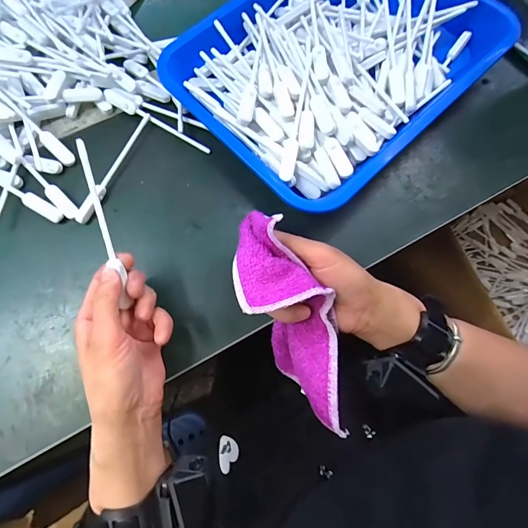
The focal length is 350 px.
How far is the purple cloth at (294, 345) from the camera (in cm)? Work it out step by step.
Opposite edges: (235, 252), (348, 435)
Real span ≈ 18.8 cm
Apparent span = √((348 - 235)² + (435 - 252)²) = 215 px
Depth = focal length × real span / apparent span = 350 × 18.8 / 215 = 30.6 cm
